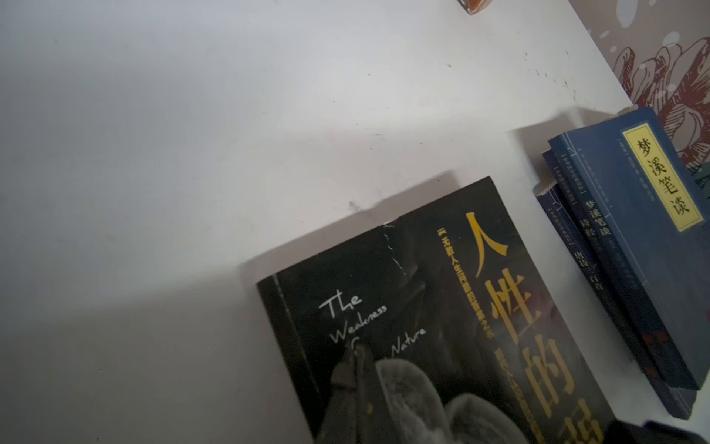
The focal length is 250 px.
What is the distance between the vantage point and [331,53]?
159 mm

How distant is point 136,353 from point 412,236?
4.55 inches

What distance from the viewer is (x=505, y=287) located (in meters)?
0.131

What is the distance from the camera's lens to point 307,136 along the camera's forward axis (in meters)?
0.134

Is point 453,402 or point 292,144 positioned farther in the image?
point 292,144

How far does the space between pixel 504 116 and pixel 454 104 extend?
6.3 cm

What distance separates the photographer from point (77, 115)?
3.81 inches

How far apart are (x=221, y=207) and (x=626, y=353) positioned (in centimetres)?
30.2

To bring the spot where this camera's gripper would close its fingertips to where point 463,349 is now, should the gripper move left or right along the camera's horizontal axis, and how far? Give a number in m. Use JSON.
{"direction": "right", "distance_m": 0.051}

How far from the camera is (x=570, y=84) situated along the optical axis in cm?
31.5

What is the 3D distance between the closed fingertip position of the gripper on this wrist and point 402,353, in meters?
0.024

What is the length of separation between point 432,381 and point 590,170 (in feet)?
0.674

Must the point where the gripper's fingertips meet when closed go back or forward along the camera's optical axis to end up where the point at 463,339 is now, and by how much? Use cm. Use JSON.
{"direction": "forward", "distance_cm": 2.1}

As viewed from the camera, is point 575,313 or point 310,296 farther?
point 575,313

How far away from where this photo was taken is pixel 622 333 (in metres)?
0.195

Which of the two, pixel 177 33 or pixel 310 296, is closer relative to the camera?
pixel 310 296

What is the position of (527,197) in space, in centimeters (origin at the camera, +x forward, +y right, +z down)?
(20.3, 14.3, -1.6)

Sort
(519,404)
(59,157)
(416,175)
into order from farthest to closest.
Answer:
(416,175)
(519,404)
(59,157)

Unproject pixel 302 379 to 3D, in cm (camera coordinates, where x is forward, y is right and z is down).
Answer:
(9.6, -2.0, 5.9)

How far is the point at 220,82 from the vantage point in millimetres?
124

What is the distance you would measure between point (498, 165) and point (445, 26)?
5.32 inches

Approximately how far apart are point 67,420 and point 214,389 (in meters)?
0.039

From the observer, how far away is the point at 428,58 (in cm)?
20.2

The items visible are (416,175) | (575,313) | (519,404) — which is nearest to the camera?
(519,404)

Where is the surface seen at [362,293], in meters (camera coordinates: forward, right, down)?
(0.109, 0.004, 0.031)

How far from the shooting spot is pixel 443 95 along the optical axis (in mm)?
195

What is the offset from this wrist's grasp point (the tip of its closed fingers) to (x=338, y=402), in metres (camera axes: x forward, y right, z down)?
(-0.026, -0.004, -0.003)
